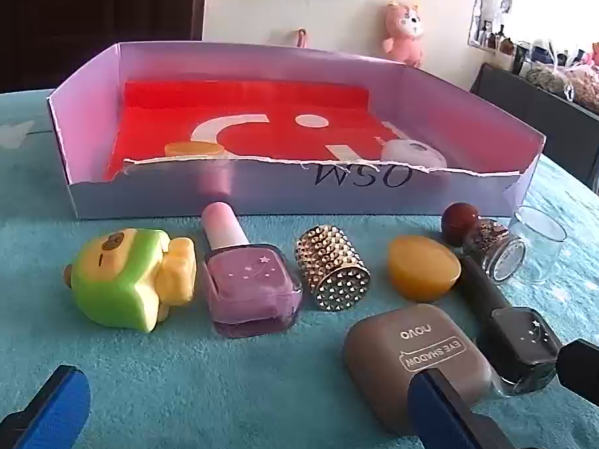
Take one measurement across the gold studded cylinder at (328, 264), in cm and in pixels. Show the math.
True span ≈ 4.0 cm
Edge pixels: (309, 229), (352, 306)
Span in pixels = √((352 - 309)² + (306 - 229)²) = 88 px
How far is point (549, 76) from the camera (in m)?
1.073
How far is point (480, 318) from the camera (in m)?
0.166
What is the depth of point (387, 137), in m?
0.361
